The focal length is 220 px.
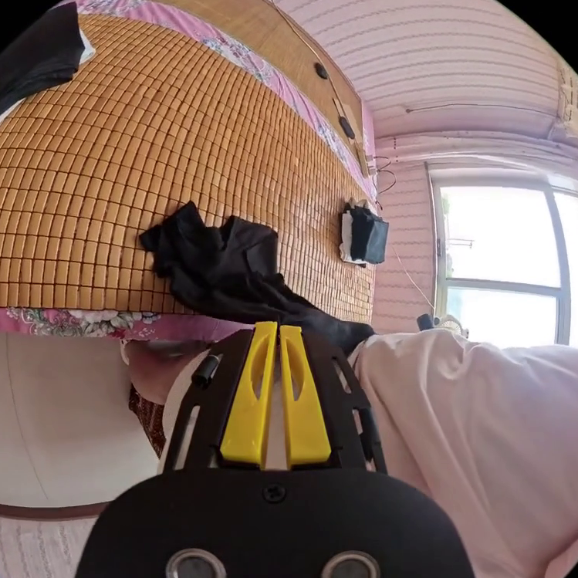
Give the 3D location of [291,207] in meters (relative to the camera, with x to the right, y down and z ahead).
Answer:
(0.009, -0.264, 0.683)

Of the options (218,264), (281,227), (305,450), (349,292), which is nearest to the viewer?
(305,450)

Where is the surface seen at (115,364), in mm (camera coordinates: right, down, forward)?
(-683, 269, 647)

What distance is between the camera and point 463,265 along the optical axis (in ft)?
4.950

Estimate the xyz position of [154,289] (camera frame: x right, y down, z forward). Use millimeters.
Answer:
(-252, -7, 364)

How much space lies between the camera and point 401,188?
172.3cm

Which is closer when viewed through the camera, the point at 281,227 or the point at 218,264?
the point at 218,264

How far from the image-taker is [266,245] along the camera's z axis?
0.508 meters

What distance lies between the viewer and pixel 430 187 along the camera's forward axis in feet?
5.146

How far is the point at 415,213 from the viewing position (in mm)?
1639

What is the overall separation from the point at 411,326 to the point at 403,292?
10.64 inches

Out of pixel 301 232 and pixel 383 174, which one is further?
pixel 383 174

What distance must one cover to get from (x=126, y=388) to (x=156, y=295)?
0.633 m

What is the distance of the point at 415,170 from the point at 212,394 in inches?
89.02

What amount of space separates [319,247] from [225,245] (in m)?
0.449

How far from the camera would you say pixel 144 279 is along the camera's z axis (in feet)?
1.143

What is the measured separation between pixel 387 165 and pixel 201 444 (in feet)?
7.418

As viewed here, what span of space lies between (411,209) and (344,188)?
1047mm

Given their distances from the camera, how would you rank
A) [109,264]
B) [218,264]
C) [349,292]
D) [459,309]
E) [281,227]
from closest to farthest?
[109,264] → [218,264] → [281,227] → [349,292] → [459,309]

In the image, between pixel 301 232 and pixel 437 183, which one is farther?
pixel 437 183

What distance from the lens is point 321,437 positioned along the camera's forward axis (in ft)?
0.193

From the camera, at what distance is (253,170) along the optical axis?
1.838 feet

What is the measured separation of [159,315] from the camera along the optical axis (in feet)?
1.228
